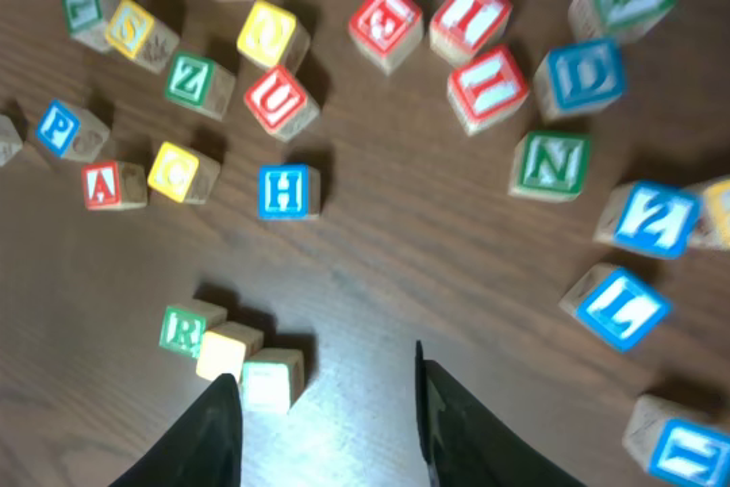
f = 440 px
Query: The blue block at [623, 309] is not as close as the yellow block at [269, 26] to which side edge of the photo, right or left?
(A) right (B) left
Result: B
Query: Counting the blue block at [623, 309] and the yellow block at [269, 26], how many lie further right in the image than the yellow block at [269, 26]: none or one?
(A) one (B) none
Result: A
